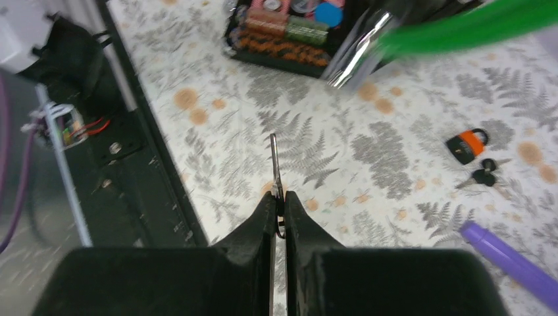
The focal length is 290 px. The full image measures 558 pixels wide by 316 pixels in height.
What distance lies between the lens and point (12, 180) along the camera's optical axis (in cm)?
40.9

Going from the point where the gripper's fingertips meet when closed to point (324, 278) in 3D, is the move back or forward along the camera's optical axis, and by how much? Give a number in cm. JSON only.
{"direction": "back", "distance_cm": 11.7}

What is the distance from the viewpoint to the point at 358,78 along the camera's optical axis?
14.5cm

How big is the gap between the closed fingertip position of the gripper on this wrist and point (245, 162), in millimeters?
293

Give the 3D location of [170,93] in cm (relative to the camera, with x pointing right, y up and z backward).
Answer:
(-18.3, 11.1, -46.8)

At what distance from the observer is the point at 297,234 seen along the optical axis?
0.086m

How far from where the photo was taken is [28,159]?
416mm

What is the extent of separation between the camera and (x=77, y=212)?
0.398 m

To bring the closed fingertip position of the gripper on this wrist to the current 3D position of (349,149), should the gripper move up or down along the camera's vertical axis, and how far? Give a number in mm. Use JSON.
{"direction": "up", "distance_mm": 37}

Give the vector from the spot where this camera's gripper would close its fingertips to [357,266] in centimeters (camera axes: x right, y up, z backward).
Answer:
(1.0, 0.6, 11.6)

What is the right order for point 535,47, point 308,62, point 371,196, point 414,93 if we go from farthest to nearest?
point 535,47, point 414,93, point 308,62, point 371,196

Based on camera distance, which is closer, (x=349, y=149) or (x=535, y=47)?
(x=349, y=149)

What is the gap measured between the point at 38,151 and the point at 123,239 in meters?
0.196

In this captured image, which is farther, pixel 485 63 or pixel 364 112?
pixel 485 63

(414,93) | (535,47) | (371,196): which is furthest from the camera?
(535,47)

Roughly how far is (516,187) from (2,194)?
77.2cm

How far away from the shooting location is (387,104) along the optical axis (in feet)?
1.581

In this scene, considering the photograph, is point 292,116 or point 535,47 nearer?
point 292,116

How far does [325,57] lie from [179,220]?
1.111ft

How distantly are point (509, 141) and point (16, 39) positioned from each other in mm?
684

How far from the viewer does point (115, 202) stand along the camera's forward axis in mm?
403

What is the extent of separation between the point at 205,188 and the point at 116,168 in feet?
0.449

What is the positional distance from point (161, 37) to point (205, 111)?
17.2 cm

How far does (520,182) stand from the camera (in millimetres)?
448

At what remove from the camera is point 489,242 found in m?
0.388

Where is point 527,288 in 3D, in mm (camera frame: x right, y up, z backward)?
(330, -171, -379)

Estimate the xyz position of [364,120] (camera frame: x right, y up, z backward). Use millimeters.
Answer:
(137, 68, -470)
